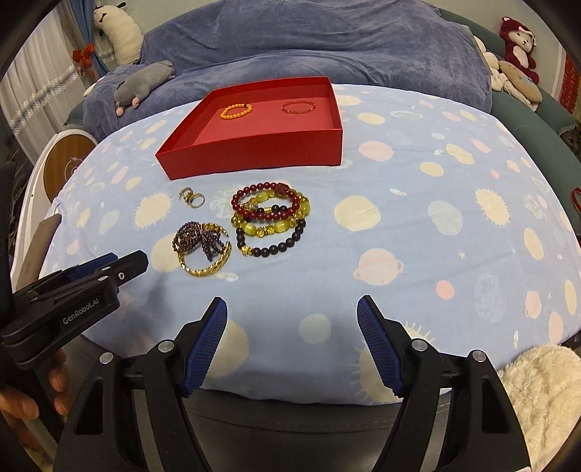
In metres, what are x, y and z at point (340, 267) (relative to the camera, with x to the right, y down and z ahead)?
(0.041, 0.019, 0.185)

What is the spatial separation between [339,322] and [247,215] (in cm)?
12.9

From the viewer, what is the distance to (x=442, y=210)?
0.670 ft

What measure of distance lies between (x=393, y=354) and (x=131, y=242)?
0.947 ft

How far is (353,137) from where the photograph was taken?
28.8 centimetres

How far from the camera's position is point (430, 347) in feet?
0.228

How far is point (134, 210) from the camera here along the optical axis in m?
0.262

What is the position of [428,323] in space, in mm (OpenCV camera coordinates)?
(108, 62, 147)

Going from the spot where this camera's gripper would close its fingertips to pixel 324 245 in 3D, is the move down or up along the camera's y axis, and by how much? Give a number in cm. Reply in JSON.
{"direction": "up", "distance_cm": 3.6}

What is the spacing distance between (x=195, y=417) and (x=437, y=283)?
0.231 m

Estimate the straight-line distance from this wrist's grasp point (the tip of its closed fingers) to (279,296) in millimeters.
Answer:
50

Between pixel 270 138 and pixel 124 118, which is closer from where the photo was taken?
pixel 270 138

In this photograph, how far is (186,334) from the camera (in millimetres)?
84

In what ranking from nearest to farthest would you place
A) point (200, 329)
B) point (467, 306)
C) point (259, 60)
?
point (200, 329)
point (467, 306)
point (259, 60)

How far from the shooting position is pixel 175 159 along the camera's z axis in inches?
9.85

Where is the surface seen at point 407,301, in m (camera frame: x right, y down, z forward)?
(0.093, 0.046, 0.161)

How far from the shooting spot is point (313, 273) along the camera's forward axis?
0.607ft

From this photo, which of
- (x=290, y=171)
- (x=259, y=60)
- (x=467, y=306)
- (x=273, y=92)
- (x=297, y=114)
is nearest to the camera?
(x=467, y=306)

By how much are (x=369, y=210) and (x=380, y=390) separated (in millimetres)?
164

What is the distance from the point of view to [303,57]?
2.459 feet

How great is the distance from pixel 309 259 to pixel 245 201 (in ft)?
0.330

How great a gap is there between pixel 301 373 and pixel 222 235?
0.147 metres

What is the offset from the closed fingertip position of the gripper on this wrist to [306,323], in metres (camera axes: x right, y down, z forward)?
(0.010, 0.023, 0.034)

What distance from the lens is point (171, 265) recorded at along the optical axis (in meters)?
0.205

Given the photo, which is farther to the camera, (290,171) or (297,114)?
(297,114)

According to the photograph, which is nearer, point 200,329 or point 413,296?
point 200,329

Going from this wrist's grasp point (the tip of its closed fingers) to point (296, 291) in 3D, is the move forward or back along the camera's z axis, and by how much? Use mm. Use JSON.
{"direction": "forward", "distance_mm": 49}
